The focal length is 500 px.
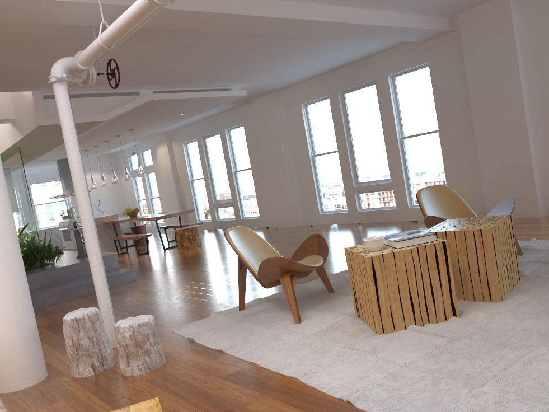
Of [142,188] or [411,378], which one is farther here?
[142,188]

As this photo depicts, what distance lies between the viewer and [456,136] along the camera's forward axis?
7.10 m

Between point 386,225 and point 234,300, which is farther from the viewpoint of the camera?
point 386,225

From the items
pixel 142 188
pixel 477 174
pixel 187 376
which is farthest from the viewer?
pixel 142 188

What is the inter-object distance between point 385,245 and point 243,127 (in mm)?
8147

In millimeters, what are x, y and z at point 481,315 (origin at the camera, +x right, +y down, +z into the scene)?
(1301, 693, 3121)

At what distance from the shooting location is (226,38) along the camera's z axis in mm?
5549

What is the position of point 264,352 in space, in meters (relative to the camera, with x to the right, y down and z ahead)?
(-0.07, 0.95, 3.22)

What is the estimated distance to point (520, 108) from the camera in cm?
625

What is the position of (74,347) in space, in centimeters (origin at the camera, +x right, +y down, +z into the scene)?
(-136, 96, 337)

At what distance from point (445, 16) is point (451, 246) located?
4.34 meters

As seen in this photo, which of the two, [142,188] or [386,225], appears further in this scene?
[142,188]

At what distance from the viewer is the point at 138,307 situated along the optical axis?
521cm

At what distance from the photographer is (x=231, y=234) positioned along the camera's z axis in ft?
13.7

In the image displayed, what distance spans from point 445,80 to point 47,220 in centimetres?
1317

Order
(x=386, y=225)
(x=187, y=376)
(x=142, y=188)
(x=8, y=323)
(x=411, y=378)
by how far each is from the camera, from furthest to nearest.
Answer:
(x=142, y=188) > (x=386, y=225) > (x=8, y=323) > (x=187, y=376) > (x=411, y=378)

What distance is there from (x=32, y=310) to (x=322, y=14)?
12.9 ft

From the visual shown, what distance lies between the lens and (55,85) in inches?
149

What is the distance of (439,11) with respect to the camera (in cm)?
635

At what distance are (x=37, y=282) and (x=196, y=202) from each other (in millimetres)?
6703

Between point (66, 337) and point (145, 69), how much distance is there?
3893 millimetres

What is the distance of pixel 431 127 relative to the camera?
753 centimetres

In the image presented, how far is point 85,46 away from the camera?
4967 millimetres
